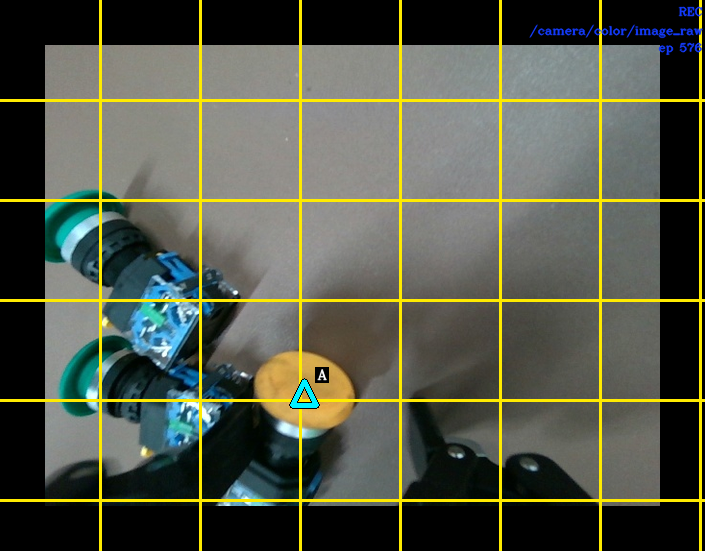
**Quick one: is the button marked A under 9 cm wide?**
Yes.

